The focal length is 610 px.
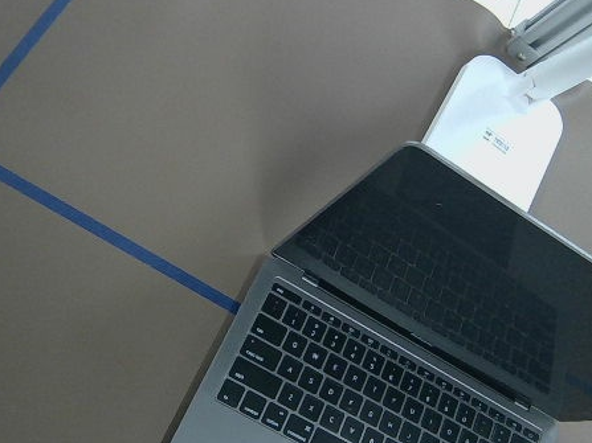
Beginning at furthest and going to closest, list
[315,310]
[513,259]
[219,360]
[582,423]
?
[582,423] → [315,310] → [219,360] → [513,259]

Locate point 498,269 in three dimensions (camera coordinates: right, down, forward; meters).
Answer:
(0.129, 0.030, 0.394)

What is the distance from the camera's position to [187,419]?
1.475 ft

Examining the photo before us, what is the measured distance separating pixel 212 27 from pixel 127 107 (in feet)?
0.361

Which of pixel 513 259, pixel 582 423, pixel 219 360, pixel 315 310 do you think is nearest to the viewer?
pixel 513 259

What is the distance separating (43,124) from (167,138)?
96 mm

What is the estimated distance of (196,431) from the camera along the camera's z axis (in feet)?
1.475

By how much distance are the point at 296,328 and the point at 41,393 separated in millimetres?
194

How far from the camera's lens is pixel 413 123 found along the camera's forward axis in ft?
1.930

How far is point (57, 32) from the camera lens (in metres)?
0.494

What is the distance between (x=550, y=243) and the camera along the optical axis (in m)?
0.351

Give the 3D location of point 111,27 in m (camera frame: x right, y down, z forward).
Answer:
(-0.153, -0.162, 0.511)

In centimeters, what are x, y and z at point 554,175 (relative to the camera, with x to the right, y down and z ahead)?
(26.2, -4.7, 63.1)

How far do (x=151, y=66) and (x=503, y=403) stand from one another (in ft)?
1.380

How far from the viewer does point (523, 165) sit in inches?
23.83

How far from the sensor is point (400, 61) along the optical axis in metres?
0.600

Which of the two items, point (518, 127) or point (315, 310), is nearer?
point (315, 310)

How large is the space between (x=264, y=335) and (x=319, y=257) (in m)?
0.077

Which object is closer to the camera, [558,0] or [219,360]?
[219,360]

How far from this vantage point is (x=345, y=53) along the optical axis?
581 mm

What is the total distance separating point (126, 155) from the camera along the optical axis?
1.604 ft

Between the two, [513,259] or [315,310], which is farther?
[315,310]

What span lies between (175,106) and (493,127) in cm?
30.5
